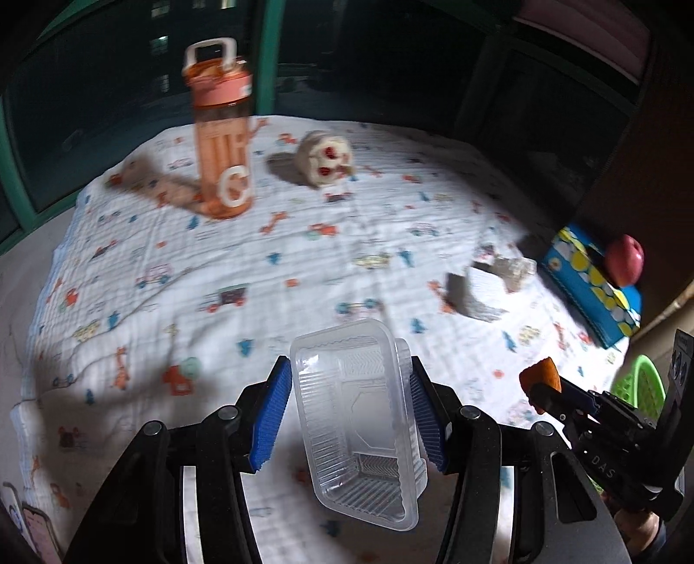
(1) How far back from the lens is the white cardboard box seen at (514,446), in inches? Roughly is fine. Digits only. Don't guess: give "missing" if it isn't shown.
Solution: missing
(2) Point to a patterned cloth, then give the depth in inches. Don't guess: give "missing" if it isn't shown.
Solution: (304,269), 12 inches
(3) what is distance of the point at (392,189) to the camera
(Unit: inches) Roughly is fine. Digits only.
Solution: 17
